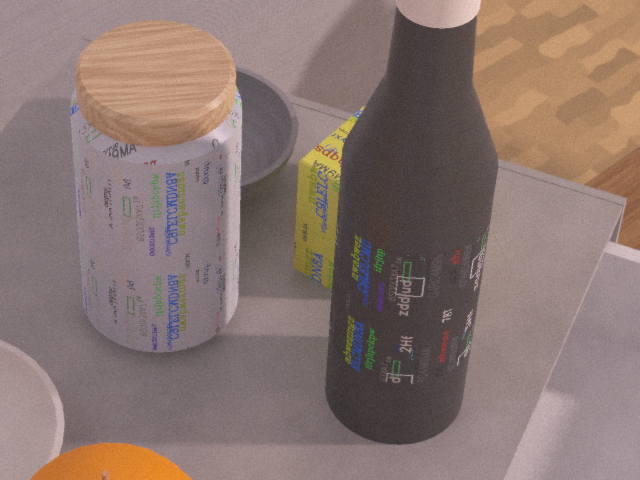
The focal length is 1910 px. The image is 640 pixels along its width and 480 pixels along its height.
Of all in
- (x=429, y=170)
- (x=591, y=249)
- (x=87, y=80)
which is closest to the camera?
(x=429, y=170)

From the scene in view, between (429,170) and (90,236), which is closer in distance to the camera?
(429,170)

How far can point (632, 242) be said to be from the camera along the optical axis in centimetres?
150.1

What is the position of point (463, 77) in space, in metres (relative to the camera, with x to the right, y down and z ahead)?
(0.052, -0.058, 0.686)

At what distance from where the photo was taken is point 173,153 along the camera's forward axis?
749mm

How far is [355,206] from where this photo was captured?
72.3 centimetres

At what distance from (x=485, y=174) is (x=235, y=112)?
113mm

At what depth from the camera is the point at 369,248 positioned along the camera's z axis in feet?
2.394

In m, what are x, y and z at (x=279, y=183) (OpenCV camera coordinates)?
(-0.019, -0.027, 0.914)

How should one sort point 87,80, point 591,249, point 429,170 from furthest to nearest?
point 591,249 → point 87,80 → point 429,170

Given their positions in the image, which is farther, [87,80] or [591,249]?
[591,249]

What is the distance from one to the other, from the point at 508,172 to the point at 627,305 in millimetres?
89

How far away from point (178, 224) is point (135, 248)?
0.89 inches

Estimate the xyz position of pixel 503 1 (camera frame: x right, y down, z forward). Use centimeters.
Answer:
(31.0, -40.2, 322.0)

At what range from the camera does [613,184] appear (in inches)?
60.89

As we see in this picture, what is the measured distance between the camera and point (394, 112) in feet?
2.281

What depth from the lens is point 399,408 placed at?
78.9 centimetres

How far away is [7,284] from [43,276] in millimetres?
17

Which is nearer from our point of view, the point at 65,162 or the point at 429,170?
the point at 429,170

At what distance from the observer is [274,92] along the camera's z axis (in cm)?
91.5

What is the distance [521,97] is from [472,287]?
2.323 m

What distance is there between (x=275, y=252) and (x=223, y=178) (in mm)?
114

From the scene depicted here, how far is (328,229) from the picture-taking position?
33.12 inches
